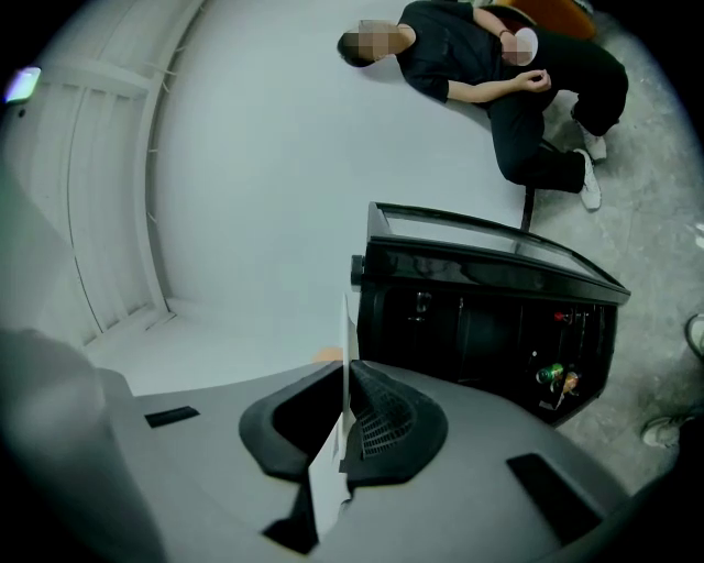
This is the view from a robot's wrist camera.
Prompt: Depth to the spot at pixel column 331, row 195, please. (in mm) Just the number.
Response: 780

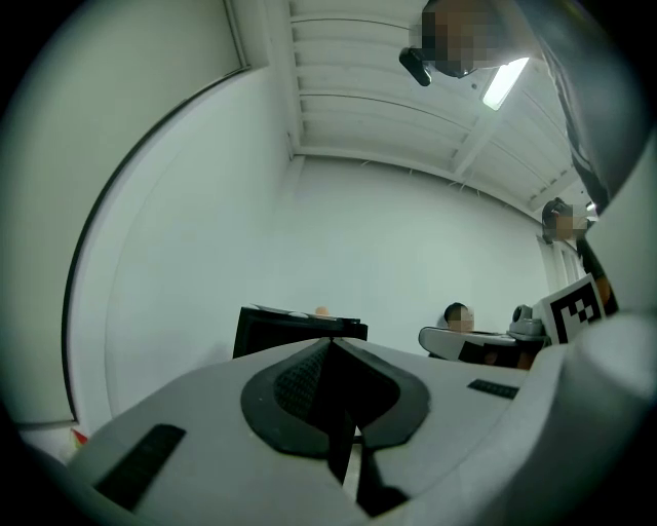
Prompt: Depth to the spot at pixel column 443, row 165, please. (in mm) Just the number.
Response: 1519

